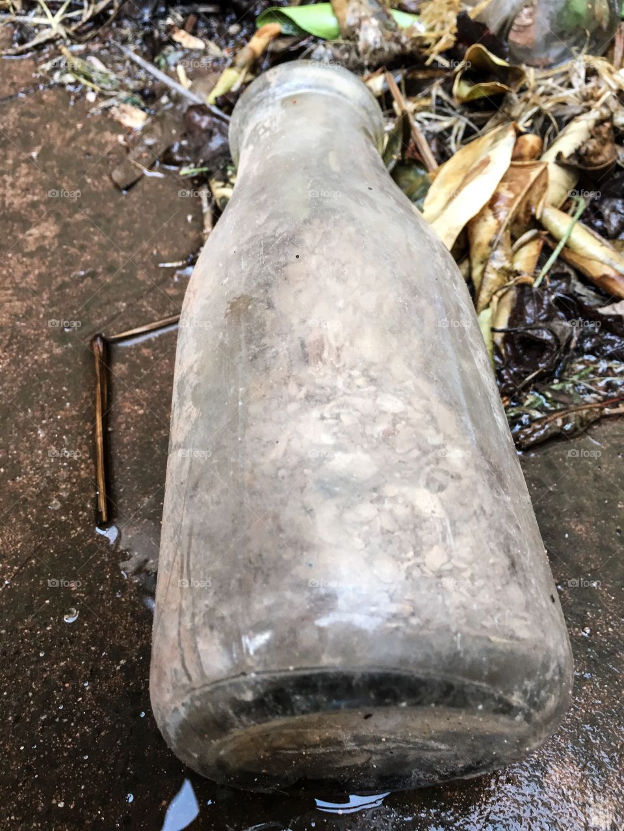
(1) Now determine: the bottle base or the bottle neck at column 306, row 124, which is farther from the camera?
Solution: the bottle neck
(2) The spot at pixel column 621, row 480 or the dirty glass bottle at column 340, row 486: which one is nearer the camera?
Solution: the dirty glass bottle at column 340, row 486
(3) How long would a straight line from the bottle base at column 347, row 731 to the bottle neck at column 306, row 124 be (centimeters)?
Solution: 17.3 cm
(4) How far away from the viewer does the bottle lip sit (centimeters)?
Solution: 26.6 cm
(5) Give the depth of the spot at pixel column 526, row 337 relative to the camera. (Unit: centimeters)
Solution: 28.4 cm
